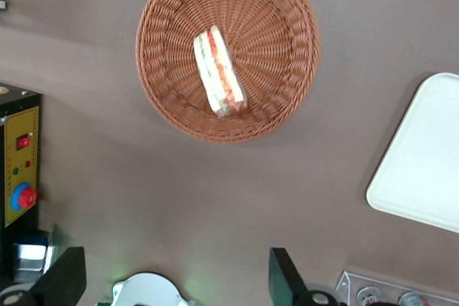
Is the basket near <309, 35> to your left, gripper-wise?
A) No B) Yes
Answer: A
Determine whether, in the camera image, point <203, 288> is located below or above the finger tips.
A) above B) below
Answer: B
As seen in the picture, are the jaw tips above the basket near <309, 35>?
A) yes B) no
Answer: B
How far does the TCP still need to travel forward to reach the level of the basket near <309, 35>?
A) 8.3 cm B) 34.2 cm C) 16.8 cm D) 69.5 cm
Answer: B
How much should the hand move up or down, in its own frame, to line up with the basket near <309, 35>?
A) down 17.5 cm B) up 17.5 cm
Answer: B
